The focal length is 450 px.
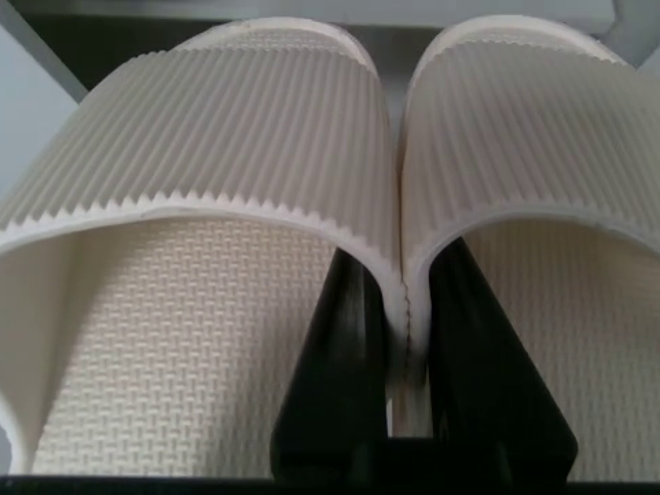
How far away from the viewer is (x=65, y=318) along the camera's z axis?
5.35 inches

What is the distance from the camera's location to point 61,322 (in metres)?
0.136

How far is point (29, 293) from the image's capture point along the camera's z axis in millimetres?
124

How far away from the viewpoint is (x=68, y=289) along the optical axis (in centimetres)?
13.6

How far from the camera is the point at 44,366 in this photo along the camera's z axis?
131 mm

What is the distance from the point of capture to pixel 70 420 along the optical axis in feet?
0.398

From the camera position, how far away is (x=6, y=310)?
119 mm

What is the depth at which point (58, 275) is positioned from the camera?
5.16 inches

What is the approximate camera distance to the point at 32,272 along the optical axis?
121 millimetres
